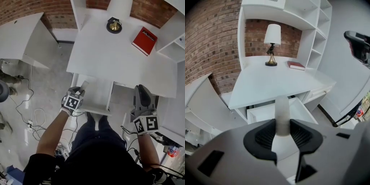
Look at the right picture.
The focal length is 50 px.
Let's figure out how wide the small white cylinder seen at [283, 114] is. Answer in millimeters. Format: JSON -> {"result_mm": 32}
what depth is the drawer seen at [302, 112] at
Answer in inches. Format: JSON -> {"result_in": 13.9}
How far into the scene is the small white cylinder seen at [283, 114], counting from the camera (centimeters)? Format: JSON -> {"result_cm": 11.0}
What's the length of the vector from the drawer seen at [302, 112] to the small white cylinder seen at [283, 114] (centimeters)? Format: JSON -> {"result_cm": 29.2}
